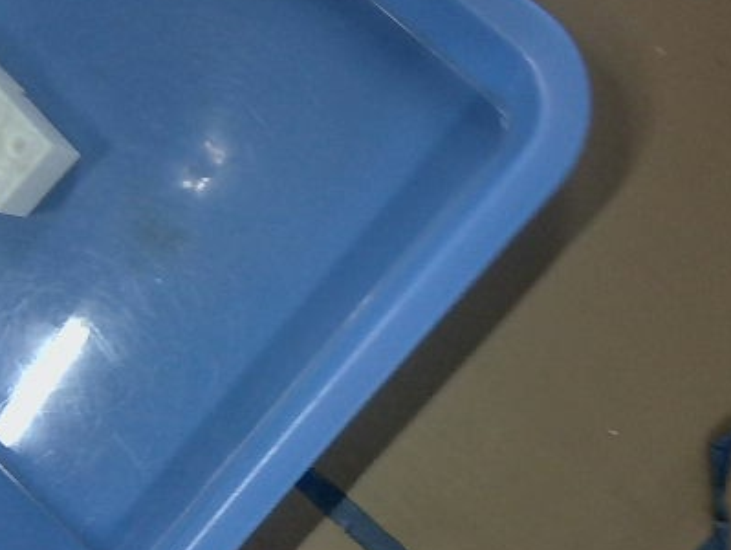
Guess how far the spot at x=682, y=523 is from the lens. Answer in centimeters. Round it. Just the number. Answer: 27
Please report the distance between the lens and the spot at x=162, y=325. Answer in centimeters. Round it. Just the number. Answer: 31
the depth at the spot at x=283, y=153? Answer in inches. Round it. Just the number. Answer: 12
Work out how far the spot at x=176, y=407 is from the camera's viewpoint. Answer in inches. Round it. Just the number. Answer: 12
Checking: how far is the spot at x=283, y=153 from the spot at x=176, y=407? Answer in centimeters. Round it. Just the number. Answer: 10
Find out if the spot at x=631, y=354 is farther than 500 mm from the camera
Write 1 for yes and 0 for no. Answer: 0
